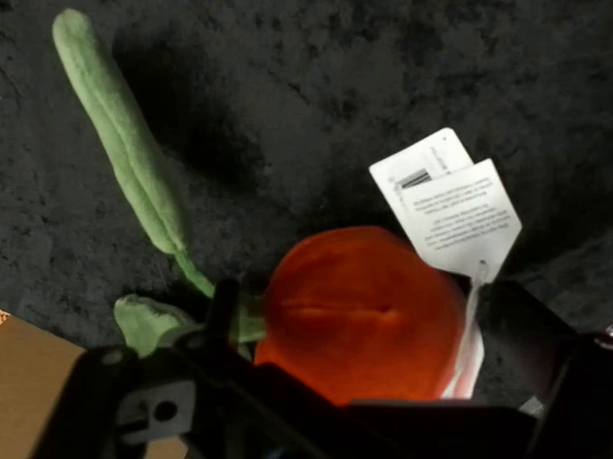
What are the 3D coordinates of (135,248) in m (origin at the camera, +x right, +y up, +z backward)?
(-0.085, -0.010, -0.228)

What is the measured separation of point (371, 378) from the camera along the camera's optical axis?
0.143 m

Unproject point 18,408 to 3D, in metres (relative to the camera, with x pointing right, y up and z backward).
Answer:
(-0.379, -0.236, -0.594)

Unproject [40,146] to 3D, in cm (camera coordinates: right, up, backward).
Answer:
(-12.3, 3.8, -20.9)

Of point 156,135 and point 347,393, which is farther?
point 156,135

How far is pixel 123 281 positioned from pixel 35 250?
0.052 metres

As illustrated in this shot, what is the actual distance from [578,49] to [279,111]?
0.327 feet

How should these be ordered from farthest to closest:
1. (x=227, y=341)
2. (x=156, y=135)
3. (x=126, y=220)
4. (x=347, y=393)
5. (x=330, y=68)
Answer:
(x=126, y=220) → (x=156, y=135) → (x=330, y=68) → (x=347, y=393) → (x=227, y=341)

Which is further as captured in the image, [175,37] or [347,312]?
[175,37]

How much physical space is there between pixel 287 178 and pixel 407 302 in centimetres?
7.4

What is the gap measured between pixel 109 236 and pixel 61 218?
2.6cm

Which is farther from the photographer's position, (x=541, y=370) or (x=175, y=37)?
(x=175, y=37)

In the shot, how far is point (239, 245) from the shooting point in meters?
0.215

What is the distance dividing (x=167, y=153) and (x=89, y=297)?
0.108m

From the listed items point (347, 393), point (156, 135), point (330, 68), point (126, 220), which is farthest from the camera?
point (126, 220)

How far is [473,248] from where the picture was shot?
0.544 ft

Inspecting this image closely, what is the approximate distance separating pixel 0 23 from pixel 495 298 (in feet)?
0.708

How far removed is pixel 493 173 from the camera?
16.9 centimetres

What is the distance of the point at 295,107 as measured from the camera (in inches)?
7.02

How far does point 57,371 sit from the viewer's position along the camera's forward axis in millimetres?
654

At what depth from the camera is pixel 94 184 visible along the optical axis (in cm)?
21.4

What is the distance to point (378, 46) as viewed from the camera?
16.2 centimetres

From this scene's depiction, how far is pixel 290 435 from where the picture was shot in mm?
79
